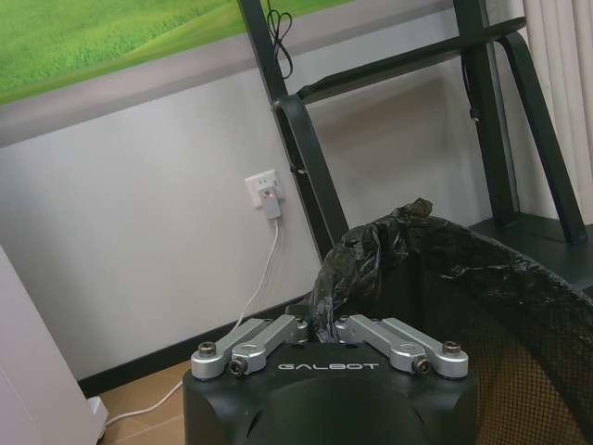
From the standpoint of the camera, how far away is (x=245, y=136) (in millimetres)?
951

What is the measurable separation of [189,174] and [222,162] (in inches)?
3.59

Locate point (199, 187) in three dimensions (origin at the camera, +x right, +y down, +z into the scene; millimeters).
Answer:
(-257, -108, 957)

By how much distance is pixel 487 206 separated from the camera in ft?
3.71

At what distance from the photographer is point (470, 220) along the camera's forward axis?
1.13 m

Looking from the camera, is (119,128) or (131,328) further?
(131,328)

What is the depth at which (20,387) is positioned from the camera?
1.934 feet

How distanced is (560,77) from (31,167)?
4.345 ft

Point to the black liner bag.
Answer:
(371,260)

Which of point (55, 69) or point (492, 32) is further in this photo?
point (55, 69)

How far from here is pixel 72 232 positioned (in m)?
0.92

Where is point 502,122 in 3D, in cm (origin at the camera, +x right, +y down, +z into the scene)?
(57.7, -29.9, 101.9)

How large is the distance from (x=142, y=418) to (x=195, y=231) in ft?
1.54

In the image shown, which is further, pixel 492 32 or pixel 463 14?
pixel 463 14

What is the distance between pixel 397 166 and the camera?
1047mm

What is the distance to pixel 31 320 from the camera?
2.221 ft

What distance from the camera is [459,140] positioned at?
3.503ft

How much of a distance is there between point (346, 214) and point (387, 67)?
1.480ft
